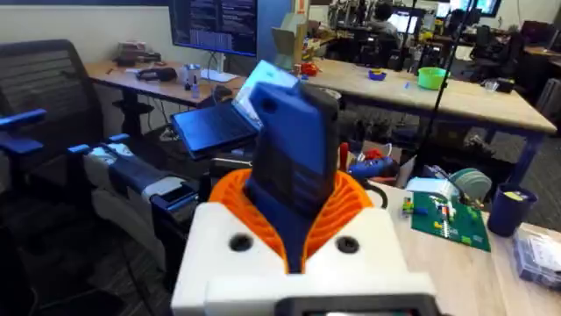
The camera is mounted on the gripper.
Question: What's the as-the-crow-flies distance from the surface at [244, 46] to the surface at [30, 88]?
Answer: Approximately 1.10 meters.

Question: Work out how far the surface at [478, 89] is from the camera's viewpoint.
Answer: Approximately 2.49 meters.

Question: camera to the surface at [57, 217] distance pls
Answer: Approximately 1.93 meters.

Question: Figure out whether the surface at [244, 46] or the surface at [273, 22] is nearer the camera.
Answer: The surface at [244, 46].

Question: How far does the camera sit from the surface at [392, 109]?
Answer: Approximately 2.08 meters.

